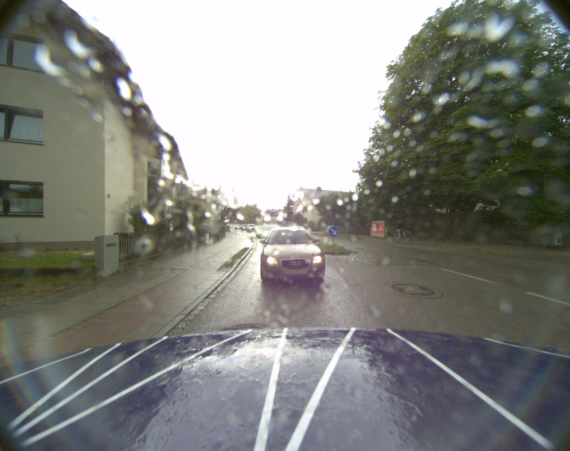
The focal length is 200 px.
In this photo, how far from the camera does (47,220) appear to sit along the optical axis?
8.20 m

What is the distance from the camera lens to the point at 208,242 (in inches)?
568

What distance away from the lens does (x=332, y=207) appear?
89.6ft

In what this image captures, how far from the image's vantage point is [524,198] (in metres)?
9.14

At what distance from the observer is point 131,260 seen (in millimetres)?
6549

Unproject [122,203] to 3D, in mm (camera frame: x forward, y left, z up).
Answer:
(10881, 8893, 1306)

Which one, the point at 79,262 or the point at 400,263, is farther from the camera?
the point at 400,263

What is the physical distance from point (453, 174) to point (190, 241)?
14.6 meters

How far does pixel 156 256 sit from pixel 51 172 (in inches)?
223

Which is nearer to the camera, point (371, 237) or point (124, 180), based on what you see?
point (124, 180)

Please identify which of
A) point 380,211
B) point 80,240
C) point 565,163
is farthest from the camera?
point 380,211

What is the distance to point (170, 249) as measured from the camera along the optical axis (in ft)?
29.2

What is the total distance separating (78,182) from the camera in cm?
854

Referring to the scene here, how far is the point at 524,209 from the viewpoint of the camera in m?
9.47

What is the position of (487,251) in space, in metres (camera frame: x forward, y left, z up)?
(9.69, -9.74, -1.15)

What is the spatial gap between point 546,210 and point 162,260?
16784mm

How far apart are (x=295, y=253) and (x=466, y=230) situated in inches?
514

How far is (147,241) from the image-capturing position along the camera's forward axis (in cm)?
728

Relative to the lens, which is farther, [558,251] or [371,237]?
[371,237]

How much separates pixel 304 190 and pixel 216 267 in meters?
43.0

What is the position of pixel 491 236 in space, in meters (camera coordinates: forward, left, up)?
(11.23, -11.51, -0.50)

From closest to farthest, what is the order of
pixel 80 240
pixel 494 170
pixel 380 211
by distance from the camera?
1. pixel 80 240
2. pixel 494 170
3. pixel 380 211

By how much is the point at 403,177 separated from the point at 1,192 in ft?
64.3
